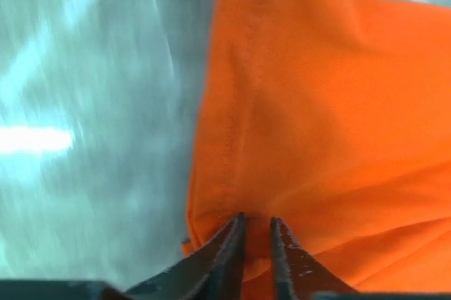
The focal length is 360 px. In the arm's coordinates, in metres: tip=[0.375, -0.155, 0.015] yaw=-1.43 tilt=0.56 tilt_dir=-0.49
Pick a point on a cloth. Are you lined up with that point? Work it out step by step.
Cloth: at (391, 126)
Spot straight below the gripper: (255, 222)
Offset right in the image ≈ 0.060 m
Offset up in the image ≈ 0.037 m
Image right, in the arm's axes = (cos(yaw), sin(yaw)) = (cos(-1.43), sin(-1.43)) = (0.140, -0.990)
Image up, in the arm's axes = (-sin(yaw), cos(yaw)) = (0.990, 0.140)
Move = offset right · image right + offset up · image up = 0.060 · (0.140, -0.990) + 0.037 · (0.990, 0.140) = (0.045, -0.054) m
Target = tip + move = (0.375, -0.155) + (0.045, -0.054) = (0.420, -0.209) m
Length of the move = √(0.045² + (-0.054)²) = 0.070 m
Lined up (within 0.02 m)? 0.070 ≥ 0.02, so no
